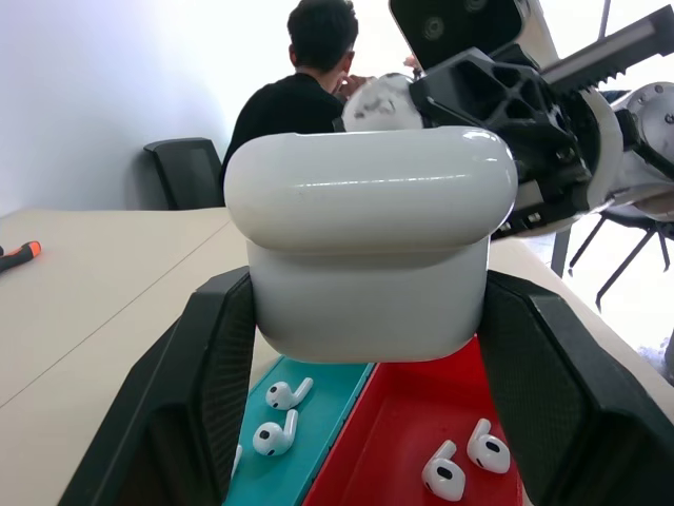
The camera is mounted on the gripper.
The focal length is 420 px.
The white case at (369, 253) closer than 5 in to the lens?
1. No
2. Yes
2
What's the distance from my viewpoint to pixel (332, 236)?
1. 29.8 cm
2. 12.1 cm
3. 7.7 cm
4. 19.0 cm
3
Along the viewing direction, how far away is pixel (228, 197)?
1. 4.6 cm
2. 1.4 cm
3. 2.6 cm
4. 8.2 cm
4
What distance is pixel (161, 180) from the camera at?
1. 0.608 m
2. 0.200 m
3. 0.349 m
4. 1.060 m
4
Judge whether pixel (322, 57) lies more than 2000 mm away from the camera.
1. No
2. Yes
1
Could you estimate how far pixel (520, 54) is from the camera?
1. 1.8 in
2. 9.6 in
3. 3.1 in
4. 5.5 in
4
